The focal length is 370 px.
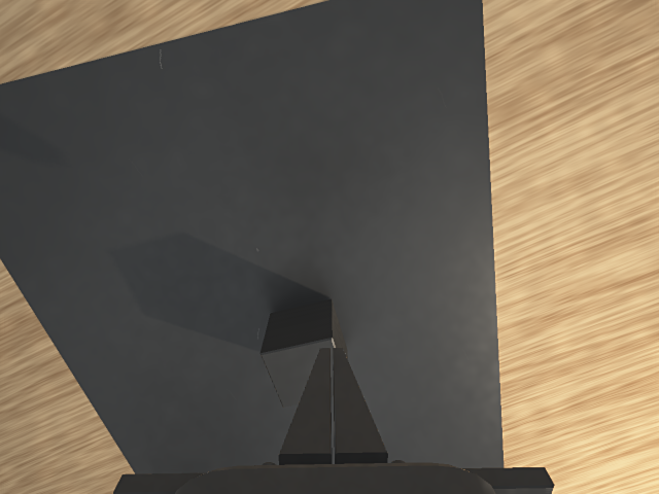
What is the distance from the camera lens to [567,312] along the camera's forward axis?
232 mm

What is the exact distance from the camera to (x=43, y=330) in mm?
236

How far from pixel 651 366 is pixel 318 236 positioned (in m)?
0.240

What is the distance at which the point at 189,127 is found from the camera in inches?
7.36

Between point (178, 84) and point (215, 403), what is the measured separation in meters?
0.204

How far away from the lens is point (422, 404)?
261 millimetres

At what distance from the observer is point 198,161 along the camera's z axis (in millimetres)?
194

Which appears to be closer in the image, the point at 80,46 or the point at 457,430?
the point at 80,46

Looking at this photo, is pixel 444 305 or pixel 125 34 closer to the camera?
pixel 125 34

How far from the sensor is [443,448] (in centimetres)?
27.9

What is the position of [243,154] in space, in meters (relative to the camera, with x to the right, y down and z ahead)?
(-0.044, -0.047, 0.193)

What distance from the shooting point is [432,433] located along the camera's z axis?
27.3 centimetres

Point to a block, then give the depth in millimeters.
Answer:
(299, 346), 193 millimeters

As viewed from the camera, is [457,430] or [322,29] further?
[457,430]

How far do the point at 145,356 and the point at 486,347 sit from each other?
222 millimetres

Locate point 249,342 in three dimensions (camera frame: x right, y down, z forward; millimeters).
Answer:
(-51, 61, 239)

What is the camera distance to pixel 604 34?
17.2cm

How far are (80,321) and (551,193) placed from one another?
11.28 inches
